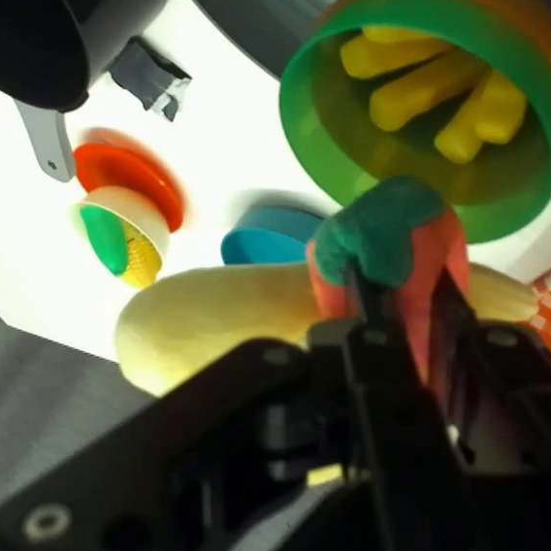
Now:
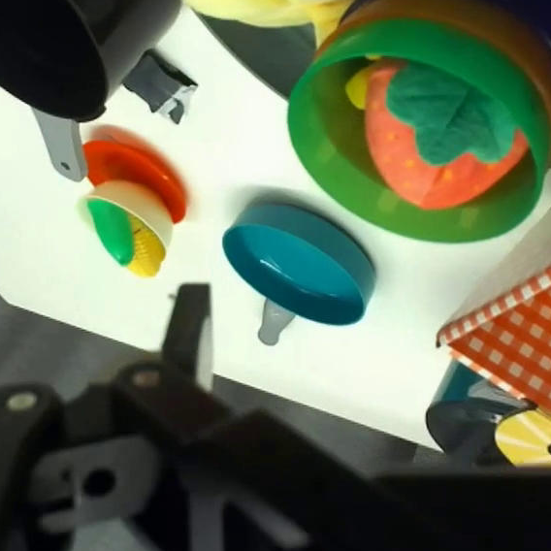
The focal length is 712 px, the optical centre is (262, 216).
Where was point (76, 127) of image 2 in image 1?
[61, 120]
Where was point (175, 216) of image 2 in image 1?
[171, 225]
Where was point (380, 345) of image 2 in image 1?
hidden
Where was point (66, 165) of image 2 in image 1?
[52, 164]
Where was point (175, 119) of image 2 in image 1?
[169, 116]
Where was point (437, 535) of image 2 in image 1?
on the gripper
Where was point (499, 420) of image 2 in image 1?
hidden
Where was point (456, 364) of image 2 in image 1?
hidden
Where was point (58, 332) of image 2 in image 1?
[62, 358]
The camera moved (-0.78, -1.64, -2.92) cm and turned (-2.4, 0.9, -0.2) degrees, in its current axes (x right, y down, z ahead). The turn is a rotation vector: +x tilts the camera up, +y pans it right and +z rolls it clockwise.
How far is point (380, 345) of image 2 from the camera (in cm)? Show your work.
Match in image 1: hidden, so can't triangulate
Estimated depth: about 56.2 cm
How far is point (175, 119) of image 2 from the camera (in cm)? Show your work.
Match in image 1: (169, 116)
Lens distortion: small
With the camera's turn undone = (169, 116) rotated by (2.4, -0.9, 0.2) degrees = (157, 85)
Shift in y = 85 - 119 = -34 px
Pixels from centre = 85 - 216 = -131 px
Depth = (focal length * move down - pixels from centre * move ahead) / shift = (712 * (-1.64) - (-131) * (-2.92)) / (-34) = (-1167.68 - 382.52) / (-34) = -1550.2 / (-34) = 45.6 cm
